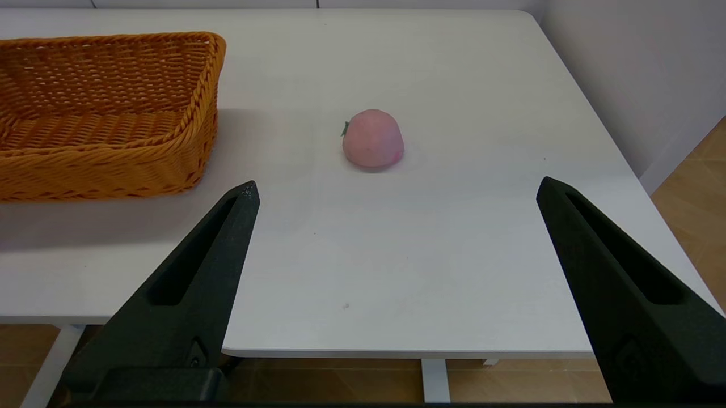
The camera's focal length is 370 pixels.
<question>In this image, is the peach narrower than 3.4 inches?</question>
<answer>yep</answer>
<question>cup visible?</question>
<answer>nope</answer>
